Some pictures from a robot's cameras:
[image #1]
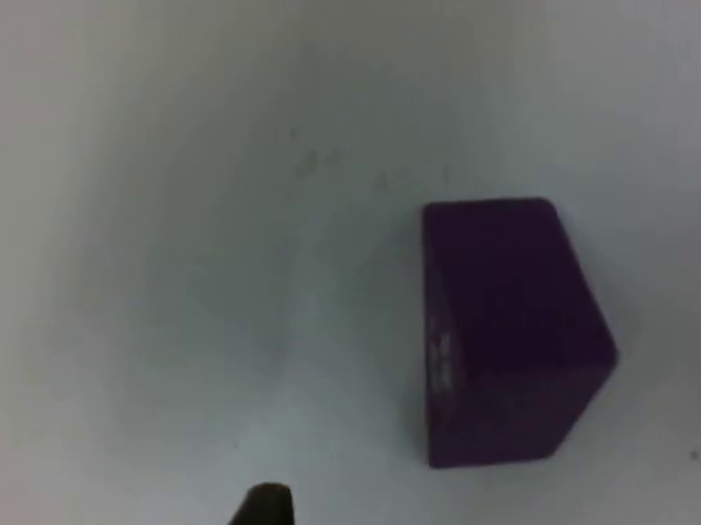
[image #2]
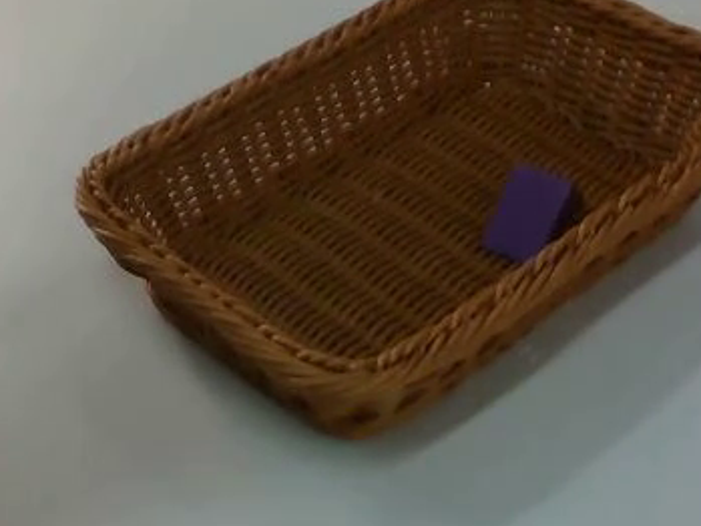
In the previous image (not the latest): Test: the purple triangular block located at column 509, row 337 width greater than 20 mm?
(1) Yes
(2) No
1
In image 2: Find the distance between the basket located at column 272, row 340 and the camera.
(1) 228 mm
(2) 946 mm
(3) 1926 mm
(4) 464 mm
4
